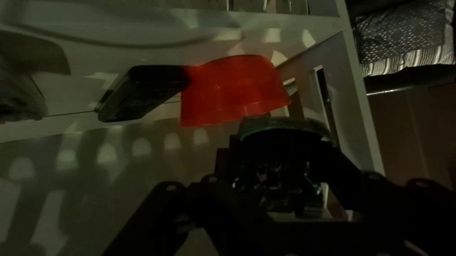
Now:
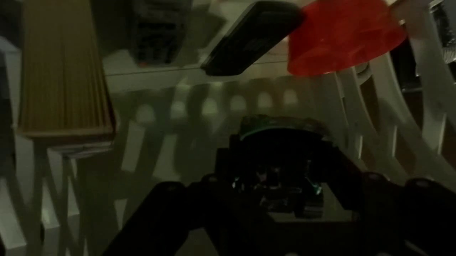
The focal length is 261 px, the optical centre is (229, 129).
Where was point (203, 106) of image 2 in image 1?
[99, 154]
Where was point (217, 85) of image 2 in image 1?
[117, 128]
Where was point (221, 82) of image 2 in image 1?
[120, 125]
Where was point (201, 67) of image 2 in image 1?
[94, 110]
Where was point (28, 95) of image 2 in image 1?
out of view
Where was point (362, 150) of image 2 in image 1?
hidden
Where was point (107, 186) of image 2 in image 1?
out of view
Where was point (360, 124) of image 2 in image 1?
hidden
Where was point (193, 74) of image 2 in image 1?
[85, 119]
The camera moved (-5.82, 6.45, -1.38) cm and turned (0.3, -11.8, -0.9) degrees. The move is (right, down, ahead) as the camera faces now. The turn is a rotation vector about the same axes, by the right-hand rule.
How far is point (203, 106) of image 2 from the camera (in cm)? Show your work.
Same point in image 1: (99, 154)
Lens distortion: small
Corrected for the turn = (99, 154) rotated by (-0.3, 11.8, 0.9) degrees = (160, 152)
Shift in y = 152 - 106 = 46 px
Pixels from centre = 152 - 129 = 23 px
Depth = (focal length × move down - pixels from centre × move ahead) / shift = (261 × 6.45 - 23 × (-1.38)) / 46 = (1683.45 - (-31.74)) / 46 = 1715.19 / 46 = 37.3 cm
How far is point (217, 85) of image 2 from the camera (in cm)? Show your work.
Same point in image 1: (117, 128)
Lens distortion: small
Corrected for the turn = (117, 128) rotated by (-0.3, 11.8, 0.9) degrees = (176, 128)
Shift in y = 128 - 85 = 43 px
Pixels from centre = 128 - 129 = -1 px
Depth = (focal length × move down - pixels from centre × move ahead) / shift = (261 × 6.45 - (-1) × (-1.38)) / 43 = (1683.45 - 1.38) / 43 = 1682.07 / 43 = 39.1 cm
